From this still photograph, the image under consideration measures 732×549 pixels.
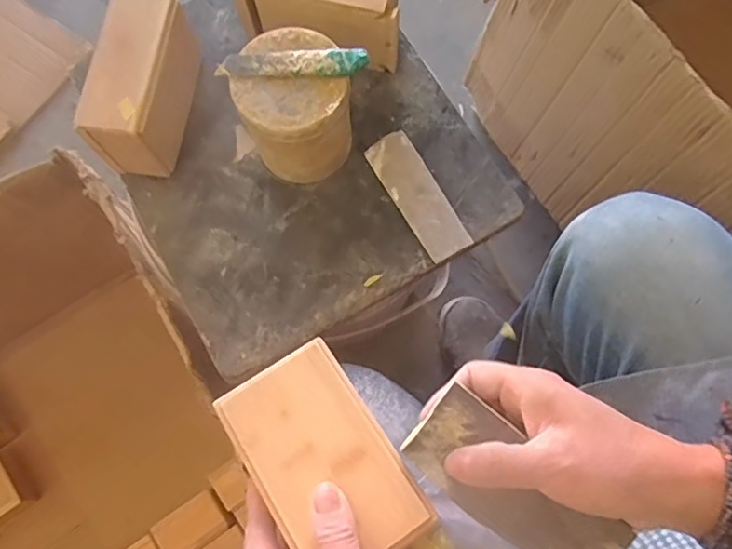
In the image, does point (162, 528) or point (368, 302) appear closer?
point (368, 302)

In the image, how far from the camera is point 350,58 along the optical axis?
0.407 meters

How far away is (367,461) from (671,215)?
0.876 feet

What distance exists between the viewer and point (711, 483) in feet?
0.915

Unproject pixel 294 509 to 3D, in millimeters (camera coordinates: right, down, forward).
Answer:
(-38, 125, 313)

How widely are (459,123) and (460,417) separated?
27.7 centimetres

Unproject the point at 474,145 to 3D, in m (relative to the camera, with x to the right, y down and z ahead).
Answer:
(0.092, -0.109, 0.500)

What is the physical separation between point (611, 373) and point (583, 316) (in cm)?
4.4

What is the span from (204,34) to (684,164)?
1.500 feet

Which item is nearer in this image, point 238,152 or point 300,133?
point 300,133

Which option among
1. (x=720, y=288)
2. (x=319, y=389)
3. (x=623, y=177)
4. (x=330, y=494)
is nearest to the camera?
(x=330, y=494)

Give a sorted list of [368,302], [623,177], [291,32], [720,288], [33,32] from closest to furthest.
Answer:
[720,288] → [291,32] → [368,302] → [623,177] → [33,32]

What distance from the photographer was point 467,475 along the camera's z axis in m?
0.310

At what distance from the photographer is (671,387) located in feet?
1.255

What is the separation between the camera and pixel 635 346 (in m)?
0.399

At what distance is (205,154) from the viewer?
19.72 inches

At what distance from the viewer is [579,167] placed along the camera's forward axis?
656 millimetres

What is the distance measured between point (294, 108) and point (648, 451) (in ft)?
0.978

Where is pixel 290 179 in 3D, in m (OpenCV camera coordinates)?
(-0.063, -0.079, 0.487)

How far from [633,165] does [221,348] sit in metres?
0.441

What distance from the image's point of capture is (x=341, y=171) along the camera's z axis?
48.8cm

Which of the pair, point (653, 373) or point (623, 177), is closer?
point (653, 373)

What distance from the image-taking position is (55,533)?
0.794m
